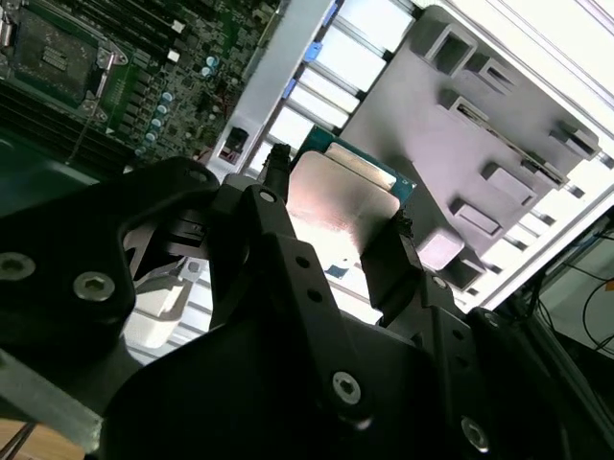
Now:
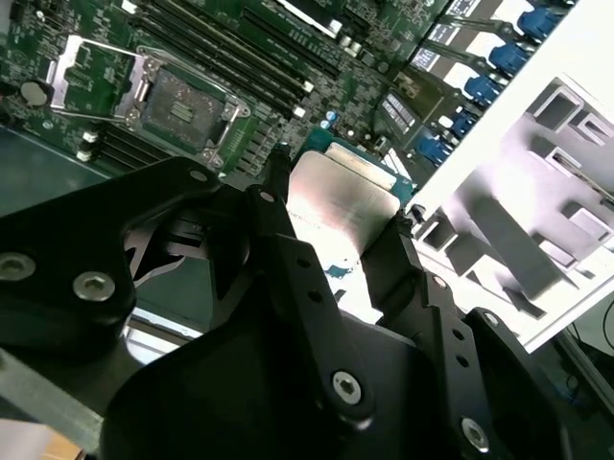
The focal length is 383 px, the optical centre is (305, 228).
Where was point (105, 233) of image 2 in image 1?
on the gripper
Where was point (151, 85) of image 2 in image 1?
[15, 28]
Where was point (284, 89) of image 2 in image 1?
[160, 33]
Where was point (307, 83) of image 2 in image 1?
[176, 23]
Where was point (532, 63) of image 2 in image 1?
out of view
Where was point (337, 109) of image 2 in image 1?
[220, 56]
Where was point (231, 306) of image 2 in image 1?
on the gripper
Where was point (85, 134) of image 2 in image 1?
out of view
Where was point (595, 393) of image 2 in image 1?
[568, 385]
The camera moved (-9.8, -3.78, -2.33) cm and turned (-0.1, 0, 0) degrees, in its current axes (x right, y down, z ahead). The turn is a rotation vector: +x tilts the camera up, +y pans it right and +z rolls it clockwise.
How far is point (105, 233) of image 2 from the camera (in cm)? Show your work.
In image 1: it moves with the camera, so can't triangulate
Depth: about 7.4 cm
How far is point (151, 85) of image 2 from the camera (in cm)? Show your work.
In image 1: (15, 28)
Lens distortion: small
With the camera's turn undone = (15, 28) rotated by (0.1, 0, 0) degrees = (15, 27)
Parallax in x = 15 - 151 = -136 px
Pixels from centre = 15 - 305 = -290 px
Depth = (focal length * move right - pixels from centre * move ahead) / parallax = (383 * (-9.8) - (-290) * (-2.33)) / (-136) = (-3753.4 - 675.7) / (-136) = -4429.1 / (-136) = 32.6 cm
